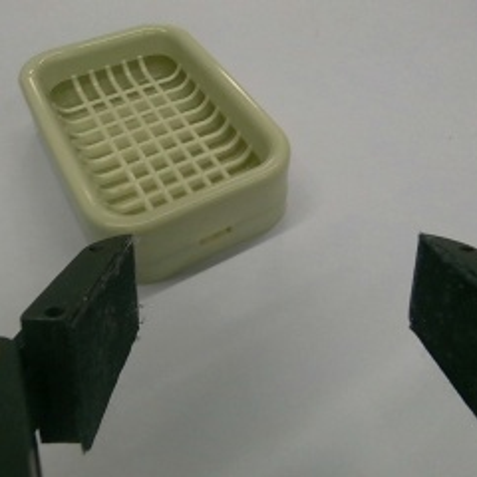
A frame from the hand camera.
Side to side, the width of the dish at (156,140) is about 0.08 m.
